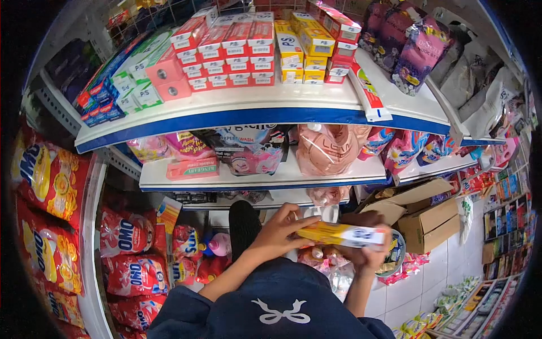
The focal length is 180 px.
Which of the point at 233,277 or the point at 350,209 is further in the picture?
the point at 350,209

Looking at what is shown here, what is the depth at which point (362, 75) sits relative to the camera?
0.732 feet

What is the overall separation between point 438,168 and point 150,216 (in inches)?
54.00

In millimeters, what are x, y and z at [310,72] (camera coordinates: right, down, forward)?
(46, -136, 215)

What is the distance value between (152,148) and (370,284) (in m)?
0.700

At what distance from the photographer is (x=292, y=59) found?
0.645 ft

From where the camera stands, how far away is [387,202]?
0.847m

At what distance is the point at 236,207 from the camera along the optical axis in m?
0.755

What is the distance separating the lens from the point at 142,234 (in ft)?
1.829

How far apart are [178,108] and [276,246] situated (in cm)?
28.3

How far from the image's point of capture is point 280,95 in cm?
21.9

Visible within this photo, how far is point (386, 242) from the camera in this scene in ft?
0.809

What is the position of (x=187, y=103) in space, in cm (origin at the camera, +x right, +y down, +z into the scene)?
(-13.2, -9.9, 21.8)

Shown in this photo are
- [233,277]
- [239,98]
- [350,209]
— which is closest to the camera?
[239,98]

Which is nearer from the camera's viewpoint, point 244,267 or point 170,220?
point 244,267

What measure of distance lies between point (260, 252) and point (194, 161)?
0.351 meters

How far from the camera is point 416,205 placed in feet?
3.364

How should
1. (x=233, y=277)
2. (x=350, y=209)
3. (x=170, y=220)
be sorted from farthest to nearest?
1. (x=350, y=209)
2. (x=170, y=220)
3. (x=233, y=277)

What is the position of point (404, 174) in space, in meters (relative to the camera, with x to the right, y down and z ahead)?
(0.502, 0.014, 0.558)

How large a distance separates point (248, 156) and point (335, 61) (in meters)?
0.297

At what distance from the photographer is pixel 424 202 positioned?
41.06 inches

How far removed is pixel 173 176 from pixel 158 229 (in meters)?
0.469
